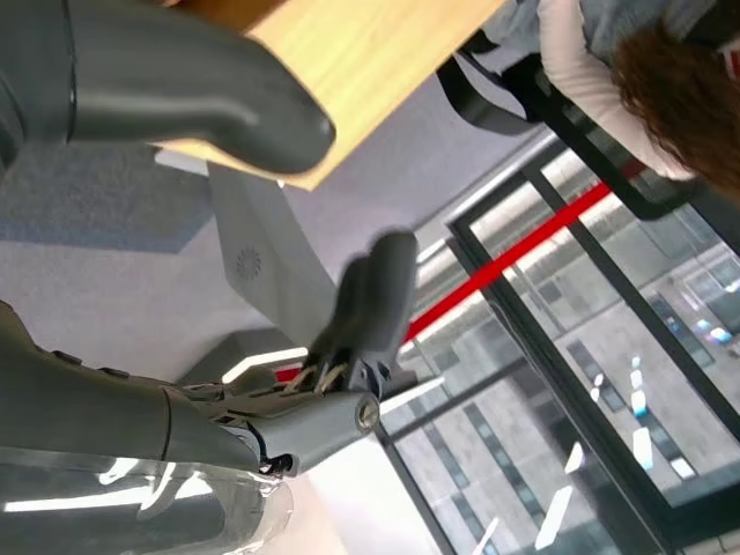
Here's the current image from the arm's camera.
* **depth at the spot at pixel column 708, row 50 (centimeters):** 76
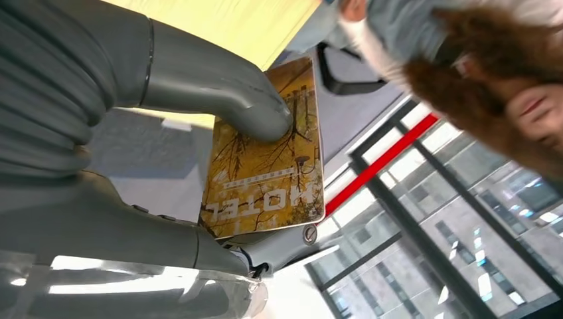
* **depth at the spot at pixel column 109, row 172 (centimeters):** 167
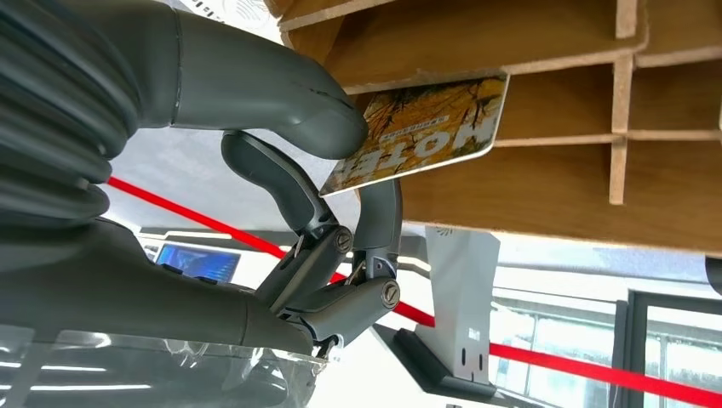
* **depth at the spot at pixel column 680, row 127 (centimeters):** 10
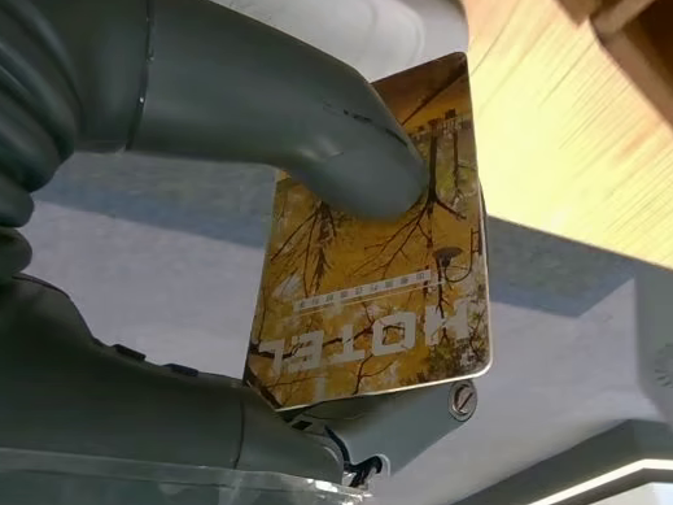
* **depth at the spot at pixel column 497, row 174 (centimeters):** 28
